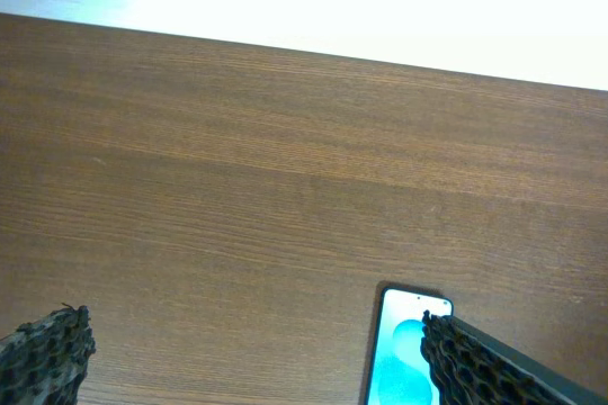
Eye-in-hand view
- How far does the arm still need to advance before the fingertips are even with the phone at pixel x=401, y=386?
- Roughly 0.186 metres.
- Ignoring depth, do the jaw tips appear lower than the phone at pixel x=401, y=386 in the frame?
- No.
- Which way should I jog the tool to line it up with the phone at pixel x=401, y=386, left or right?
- Should be right.
